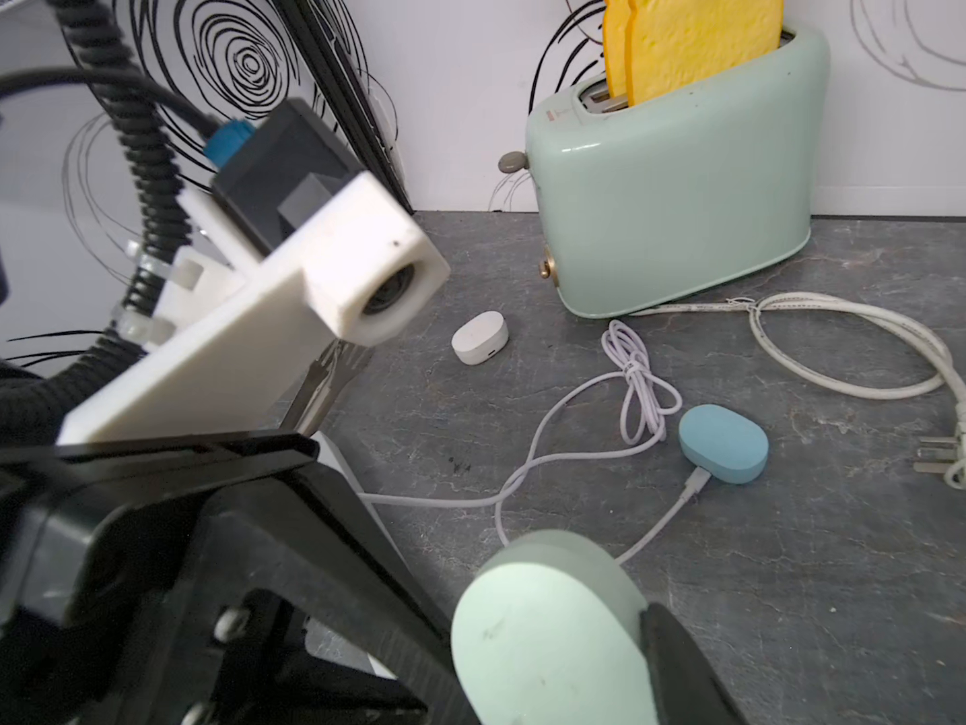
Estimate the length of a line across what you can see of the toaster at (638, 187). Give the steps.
True size ≈ 22.0 cm
Edge pixels: (540, 215), (818, 137)
Apparent size = √((818 − 540)² + (215 − 137)²) = 289 px
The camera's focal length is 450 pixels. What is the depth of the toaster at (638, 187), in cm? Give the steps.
Distance from the camera = focal length × true size / apparent size = 450 × 22.0 / 289 = 34.3 cm
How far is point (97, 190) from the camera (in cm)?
47.5
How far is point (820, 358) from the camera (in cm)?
35.6
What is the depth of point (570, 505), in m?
0.348
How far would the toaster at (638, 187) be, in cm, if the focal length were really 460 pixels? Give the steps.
Distance from the camera = focal length × true size / apparent size = 460 × 22.0 / 289 = 35.0 cm
